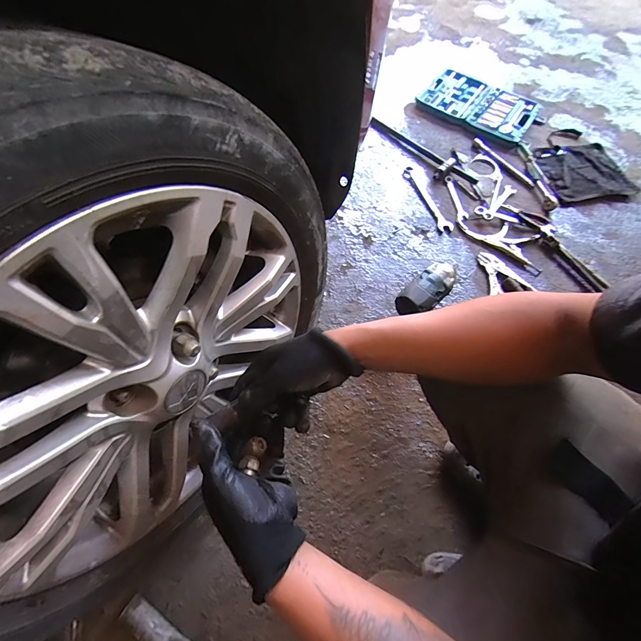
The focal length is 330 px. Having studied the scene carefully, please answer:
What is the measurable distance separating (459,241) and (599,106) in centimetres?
84.5

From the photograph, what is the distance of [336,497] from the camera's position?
636 mm

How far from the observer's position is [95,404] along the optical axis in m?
0.301

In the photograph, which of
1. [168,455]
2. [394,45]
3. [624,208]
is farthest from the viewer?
[394,45]

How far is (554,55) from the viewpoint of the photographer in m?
1.309

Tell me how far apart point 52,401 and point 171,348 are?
0.105m

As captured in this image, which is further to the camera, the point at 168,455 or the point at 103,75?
the point at 168,455

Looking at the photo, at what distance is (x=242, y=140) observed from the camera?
26.0 centimetres

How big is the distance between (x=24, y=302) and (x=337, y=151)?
1.071 ft

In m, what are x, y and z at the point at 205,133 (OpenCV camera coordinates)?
(-0.081, -0.131, 0.233)

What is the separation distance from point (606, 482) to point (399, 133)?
3.672 feet

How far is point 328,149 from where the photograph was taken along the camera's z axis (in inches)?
15.19

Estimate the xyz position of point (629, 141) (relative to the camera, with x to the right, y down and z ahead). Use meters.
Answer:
(1.018, -0.589, 1.095)

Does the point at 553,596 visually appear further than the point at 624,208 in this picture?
No

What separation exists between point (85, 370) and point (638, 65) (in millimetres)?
1985

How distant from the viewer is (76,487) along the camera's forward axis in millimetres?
290

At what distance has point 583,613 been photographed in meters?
0.294

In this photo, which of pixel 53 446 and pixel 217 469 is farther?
pixel 217 469

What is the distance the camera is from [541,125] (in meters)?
1.134

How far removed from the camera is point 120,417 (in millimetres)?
312

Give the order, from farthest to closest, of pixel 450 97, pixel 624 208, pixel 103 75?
pixel 450 97, pixel 624 208, pixel 103 75

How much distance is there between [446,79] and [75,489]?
1.517m

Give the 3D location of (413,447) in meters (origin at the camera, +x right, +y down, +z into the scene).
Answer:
(0.191, 0.261, 0.686)
